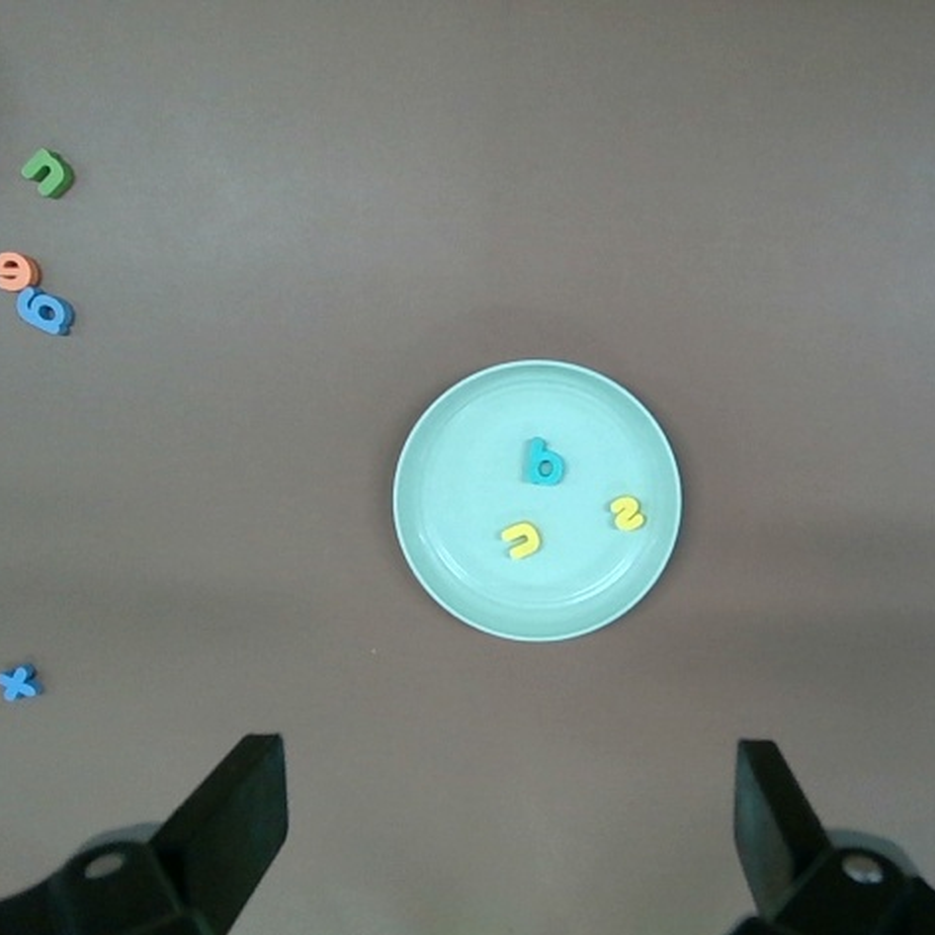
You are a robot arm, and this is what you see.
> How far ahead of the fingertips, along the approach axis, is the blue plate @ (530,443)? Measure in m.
0.383 m
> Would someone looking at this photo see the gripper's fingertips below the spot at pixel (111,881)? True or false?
false
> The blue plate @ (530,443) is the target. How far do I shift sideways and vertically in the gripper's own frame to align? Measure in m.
left by 0.012 m / up by 0.039 m
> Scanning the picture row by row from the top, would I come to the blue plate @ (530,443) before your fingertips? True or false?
true
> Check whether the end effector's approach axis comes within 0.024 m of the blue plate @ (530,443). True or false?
false
